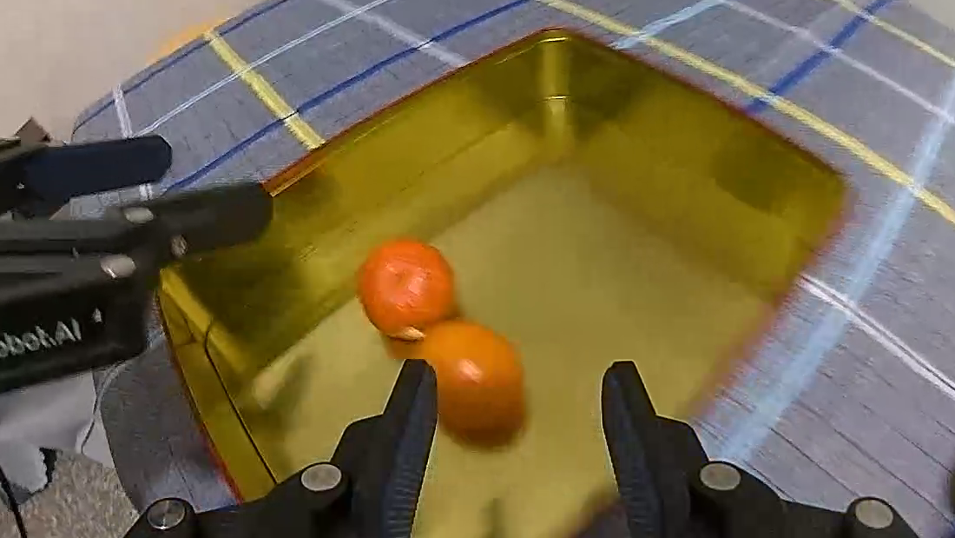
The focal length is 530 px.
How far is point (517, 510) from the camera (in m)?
0.162
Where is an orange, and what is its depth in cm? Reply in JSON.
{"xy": [402, 279], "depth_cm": 19.0}
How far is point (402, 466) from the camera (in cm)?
8.6
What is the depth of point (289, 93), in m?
0.335
